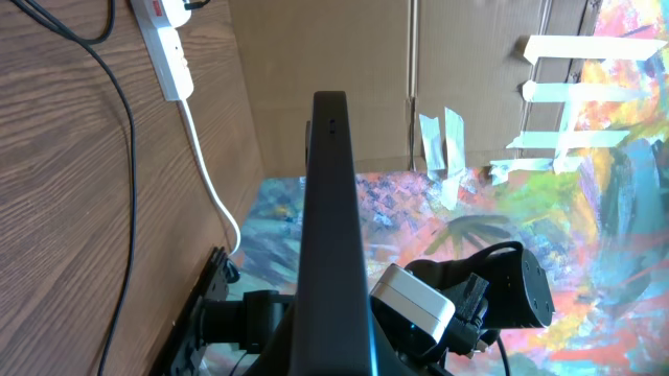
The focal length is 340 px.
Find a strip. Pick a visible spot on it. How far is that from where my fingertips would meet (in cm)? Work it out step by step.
Where the fingertips would meet: pixel (332, 308), depth ~ 9.5 cm
Strip: pixel (539, 93), depth ~ 88.2 cm
Forward = object depth - fingertip depth = 88.2 - 9.5 = 78.7 cm
Right of the fingertips ~ 53.5 cm
Down from the fingertips ~ -28.3 cm
Straight-line distance = sqrt(forward**2 + right**2 + down**2) = sqrt(78.7**2 + 53.5**2 + (-28.3)**2) = 99.3 cm
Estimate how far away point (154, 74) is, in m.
0.485
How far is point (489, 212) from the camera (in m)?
1.088
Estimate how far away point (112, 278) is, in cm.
38.1
